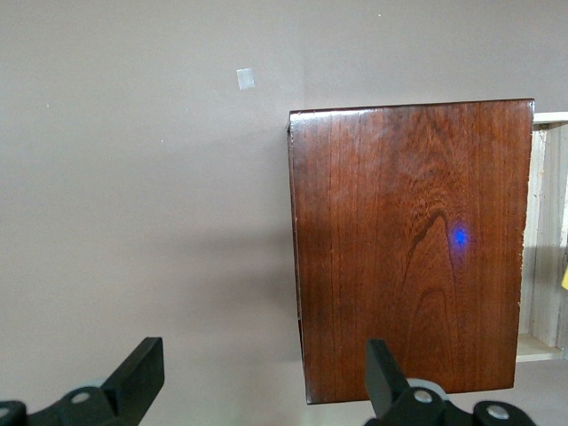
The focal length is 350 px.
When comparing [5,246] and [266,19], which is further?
[5,246]

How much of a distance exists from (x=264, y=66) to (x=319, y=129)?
0.801 feet

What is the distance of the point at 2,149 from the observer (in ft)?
1.799

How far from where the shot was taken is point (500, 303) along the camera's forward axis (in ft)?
1.299

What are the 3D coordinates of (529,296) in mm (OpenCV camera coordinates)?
(348, 115, 489)

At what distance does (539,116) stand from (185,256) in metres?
0.538

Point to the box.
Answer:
(408, 248)

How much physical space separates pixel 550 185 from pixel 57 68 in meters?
0.725

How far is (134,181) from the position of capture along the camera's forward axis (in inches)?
22.18

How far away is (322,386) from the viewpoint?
41.0cm

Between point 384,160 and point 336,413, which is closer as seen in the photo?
point 384,160

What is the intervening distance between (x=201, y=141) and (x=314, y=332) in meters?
0.344

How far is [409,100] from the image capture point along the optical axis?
55.1cm

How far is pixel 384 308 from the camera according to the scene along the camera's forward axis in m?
0.392

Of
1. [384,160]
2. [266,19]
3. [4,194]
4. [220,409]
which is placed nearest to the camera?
[384,160]

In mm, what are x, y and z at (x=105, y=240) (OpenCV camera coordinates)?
(-308, 41, 580)

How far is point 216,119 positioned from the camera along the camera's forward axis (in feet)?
1.800

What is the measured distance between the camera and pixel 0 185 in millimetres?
559
